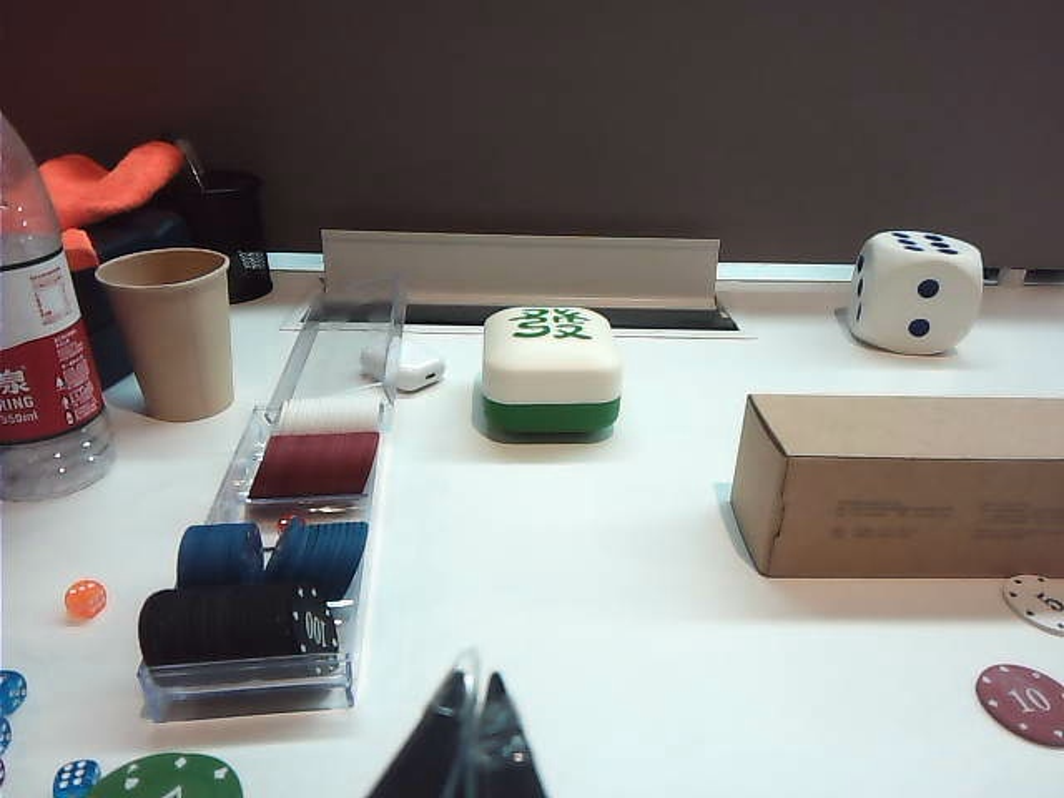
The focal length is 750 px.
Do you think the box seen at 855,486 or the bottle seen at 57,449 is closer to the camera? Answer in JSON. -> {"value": "box"}
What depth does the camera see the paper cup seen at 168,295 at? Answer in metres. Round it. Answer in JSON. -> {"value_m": 0.44}
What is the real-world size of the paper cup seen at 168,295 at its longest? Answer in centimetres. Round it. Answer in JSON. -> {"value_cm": 11}
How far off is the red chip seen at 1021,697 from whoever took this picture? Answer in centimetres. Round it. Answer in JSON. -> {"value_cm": 30}
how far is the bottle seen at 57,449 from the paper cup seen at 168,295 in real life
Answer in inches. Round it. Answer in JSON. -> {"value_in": 4}
